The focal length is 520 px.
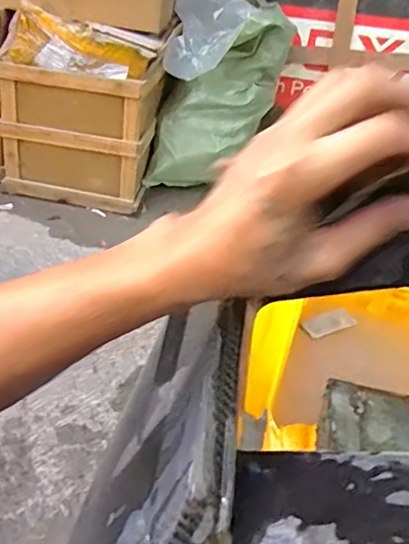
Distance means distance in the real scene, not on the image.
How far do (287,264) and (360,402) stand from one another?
12.4 centimetres

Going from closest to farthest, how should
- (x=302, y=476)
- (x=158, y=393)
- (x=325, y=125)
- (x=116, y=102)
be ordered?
(x=325, y=125), (x=302, y=476), (x=158, y=393), (x=116, y=102)

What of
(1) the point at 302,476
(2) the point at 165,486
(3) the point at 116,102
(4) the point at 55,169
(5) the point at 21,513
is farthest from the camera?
(4) the point at 55,169

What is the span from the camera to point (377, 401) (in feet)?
1.120

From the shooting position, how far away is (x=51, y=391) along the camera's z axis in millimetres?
1195

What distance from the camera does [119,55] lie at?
59.34 inches

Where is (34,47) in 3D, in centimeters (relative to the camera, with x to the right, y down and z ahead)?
(-54.7, -72.4, 154.5)

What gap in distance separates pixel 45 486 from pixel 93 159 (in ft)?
3.579

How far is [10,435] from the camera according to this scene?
3.580ft

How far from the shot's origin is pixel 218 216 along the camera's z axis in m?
0.268

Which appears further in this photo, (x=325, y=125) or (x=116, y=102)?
(x=116, y=102)

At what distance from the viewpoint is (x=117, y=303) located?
290 mm

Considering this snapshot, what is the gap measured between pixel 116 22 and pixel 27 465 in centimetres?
142.3

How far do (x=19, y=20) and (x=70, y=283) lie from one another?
154.3cm

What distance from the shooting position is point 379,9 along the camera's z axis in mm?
1996

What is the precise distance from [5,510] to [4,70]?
1.305 metres

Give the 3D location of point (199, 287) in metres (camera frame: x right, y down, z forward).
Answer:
(-0.003, 0.006, 0.279)

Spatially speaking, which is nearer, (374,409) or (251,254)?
(251,254)

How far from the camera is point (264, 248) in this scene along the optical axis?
0.837 ft

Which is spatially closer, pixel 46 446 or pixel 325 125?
pixel 325 125

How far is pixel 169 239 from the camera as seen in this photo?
28.9cm

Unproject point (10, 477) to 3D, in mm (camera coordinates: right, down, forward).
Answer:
(-364, 374, 1025)

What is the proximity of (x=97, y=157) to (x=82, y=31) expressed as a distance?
0.440 m
